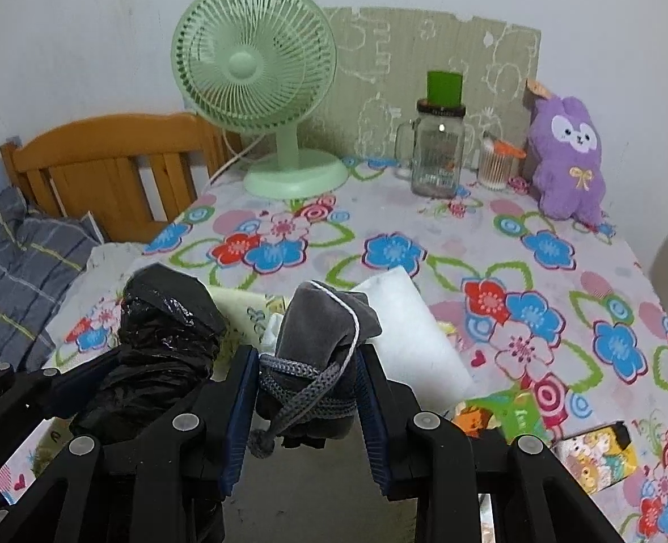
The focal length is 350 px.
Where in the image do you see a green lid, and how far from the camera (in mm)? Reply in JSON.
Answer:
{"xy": [445, 89], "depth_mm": 419}

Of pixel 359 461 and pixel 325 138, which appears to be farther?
pixel 325 138

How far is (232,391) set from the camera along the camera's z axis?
0.298 feet

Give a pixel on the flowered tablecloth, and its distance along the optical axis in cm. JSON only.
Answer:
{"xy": [563, 287], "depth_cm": 35.0}

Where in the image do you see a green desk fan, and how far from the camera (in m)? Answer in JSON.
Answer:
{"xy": [262, 88], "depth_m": 0.379}

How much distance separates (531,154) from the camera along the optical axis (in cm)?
52.9

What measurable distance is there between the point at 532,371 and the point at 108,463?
0.32 metres

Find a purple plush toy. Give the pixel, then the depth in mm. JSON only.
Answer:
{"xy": [571, 156], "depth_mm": 431}

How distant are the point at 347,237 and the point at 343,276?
2.91 inches

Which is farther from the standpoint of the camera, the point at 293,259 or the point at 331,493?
the point at 293,259

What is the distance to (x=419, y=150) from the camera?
47.3 cm

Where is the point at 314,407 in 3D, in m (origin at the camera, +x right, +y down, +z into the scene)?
(-0.006, 0.045, 0.109)

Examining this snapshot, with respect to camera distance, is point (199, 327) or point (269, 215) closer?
point (199, 327)

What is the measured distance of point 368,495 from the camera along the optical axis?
7.67 inches

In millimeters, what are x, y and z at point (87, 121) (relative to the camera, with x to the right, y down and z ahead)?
(-607, -378, 652)

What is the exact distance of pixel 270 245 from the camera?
1.402ft

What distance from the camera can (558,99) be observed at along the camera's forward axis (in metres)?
0.46

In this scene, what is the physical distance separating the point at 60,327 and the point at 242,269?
347mm

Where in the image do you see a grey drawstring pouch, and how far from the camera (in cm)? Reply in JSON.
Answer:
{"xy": [319, 332], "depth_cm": 11.0}

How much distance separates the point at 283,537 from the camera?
0.17m

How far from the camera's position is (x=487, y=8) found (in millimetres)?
416

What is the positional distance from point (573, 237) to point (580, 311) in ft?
0.55
